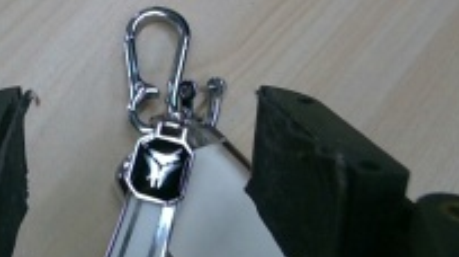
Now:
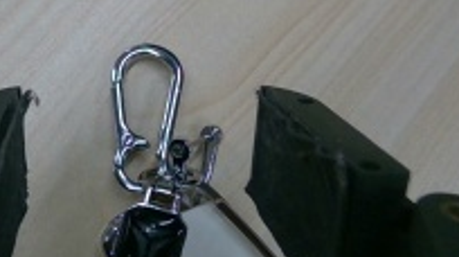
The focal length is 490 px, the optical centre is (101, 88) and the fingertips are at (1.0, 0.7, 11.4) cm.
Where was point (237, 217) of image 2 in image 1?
[241, 156]
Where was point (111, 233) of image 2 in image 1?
[123, 169]
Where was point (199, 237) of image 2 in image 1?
[206, 172]
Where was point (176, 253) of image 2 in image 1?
[185, 176]
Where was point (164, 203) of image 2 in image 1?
[173, 135]
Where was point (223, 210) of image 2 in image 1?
[229, 148]
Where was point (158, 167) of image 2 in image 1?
[167, 110]
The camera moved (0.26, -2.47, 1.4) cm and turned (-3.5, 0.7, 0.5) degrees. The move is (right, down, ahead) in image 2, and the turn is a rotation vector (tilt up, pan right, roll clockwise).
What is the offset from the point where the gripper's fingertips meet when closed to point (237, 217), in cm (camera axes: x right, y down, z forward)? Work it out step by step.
Same point in image 1: (241, 156)
Lens distortion: small
Without the rotation = (241, 156) rotated by (3.5, -0.7, -0.5) degrees = (234, 124)
Shift in y = 124 - 217 = -93 px
Pixels from centre = 124 - 88 = 36 px
Depth = (focal length * move down - pixels from centre * move ahead) / shift = (490 * (-2.47) - 36 * 1.4) / (-93) = (-1210.3 - 50.4) / (-93) = -1260.7 / (-93) = 13.6 cm
Right of the camera = (x - centre x) * depth / focal length = (237 - 101) * 13.6 / 490 = 3.8 cm
Down from the camera = (y - centre y) * depth / focal length = (217 - 88) * 13.6 / 490 = 3.6 cm
Offset = (right, down, depth) - fingertips = (3.8, 3.6, 13.6) - (1.0, 0.7, 11.4) = (2.8, 2.9, 2.2) cm
Between the fingers? no
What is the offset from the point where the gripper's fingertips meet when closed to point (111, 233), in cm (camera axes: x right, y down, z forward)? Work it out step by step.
Same point in image 1: (123, 169)
Lens distortion: small
Without the rotation = (123, 169) rotated by (3.5, -0.7, -0.5) degrees = (117, 138)
Shift in y = 138 - 233 = -95 px
Pixels from centre = 138 - 88 = 50 px
Depth = (focal length * move down - pixels from centre * move ahead) / shift = (490 * (-2.47) - 50 * 1.4) / (-95) = (-1210.3 - 70) / (-95) = -1280.3 / (-95) = 13.5 cm
Right of the camera = (x - centre x) * depth / focal length = (111 - 101) * 13.5 / 490 = 0.3 cm
Down from the camera = (y - centre y) * depth / focal length = (233 - 88) * 13.5 / 490 = 4.0 cm
Offset = (right, down, depth) - fingertips = (0.3, 4.0, 13.5) - (1.0, 0.7, 11.4) = (-0.7, 3.3, 2.1) cm
Between the fingers? no
